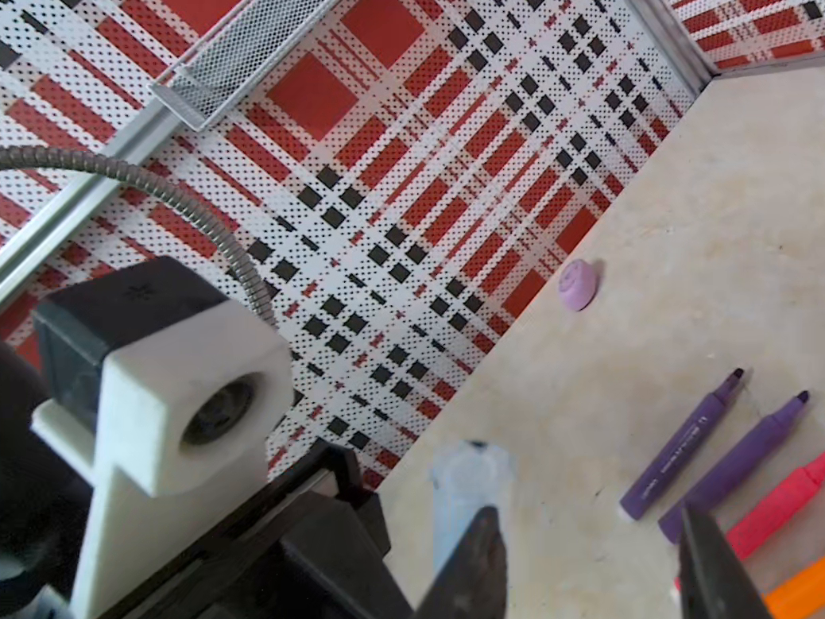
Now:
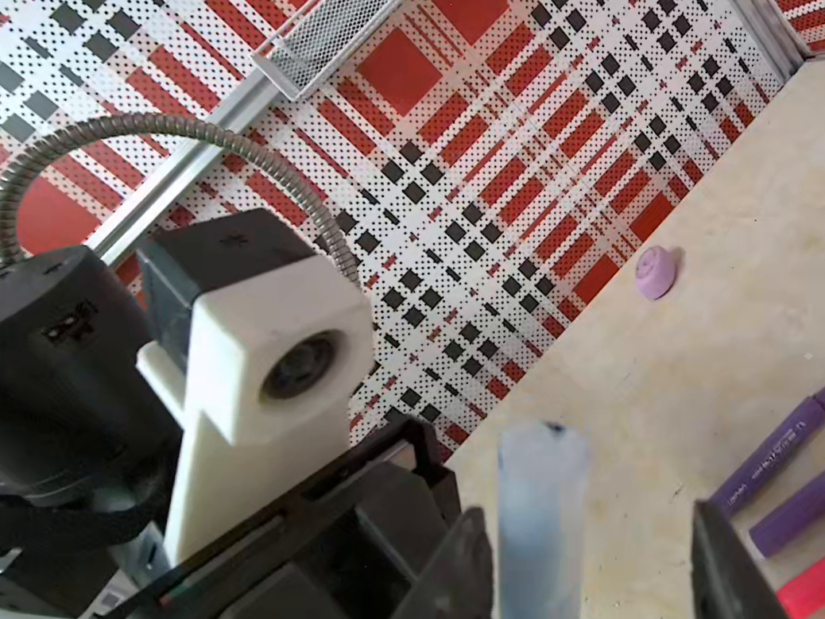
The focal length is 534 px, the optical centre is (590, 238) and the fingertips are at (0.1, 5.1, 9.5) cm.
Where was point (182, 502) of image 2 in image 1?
[93, 560]
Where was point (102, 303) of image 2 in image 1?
out of view
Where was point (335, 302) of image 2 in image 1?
[255, 345]
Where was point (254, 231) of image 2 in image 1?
[160, 280]
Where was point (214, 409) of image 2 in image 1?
[131, 463]
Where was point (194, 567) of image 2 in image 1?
out of view
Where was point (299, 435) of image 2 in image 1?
[221, 478]
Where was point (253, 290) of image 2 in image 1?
[166, 342]
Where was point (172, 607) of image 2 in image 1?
out of view
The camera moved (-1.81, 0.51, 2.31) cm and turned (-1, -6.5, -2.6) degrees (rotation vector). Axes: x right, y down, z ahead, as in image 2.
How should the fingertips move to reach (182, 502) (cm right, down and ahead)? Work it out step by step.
Match in image 1: (93, 560)
Lens distortion: small, but non-square pixels can throw off triangulation
Depth ≈ 13.3 cm
Right of the camera ≈ -10.2 cm
Down from the camera ≈ 6.2 cm
From the fingertips = (right, down, depth) - fingertips = (-10.2, 6.2, 13.3) - (0.1, 5.1, 9.5) = (-10.3, 1.1, 3.8) cm
Would the fingertips close on that exact spot? no
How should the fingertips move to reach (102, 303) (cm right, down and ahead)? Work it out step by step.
Match in image 1: out of view, so can't triangulate
Depth ≈ 16.9 cm
Right of the camera ≈ -15.5 cm
Down from the camera ≈ 1.9 cm
From the fingertips = (right, down, depth) - fingertips = (-15.5, 1.9, 16.9) - (0.1, 5.1, 9.5) = (-15.6, -3.2, 7.4) cm
Would the fingertips close on that exact spot? no
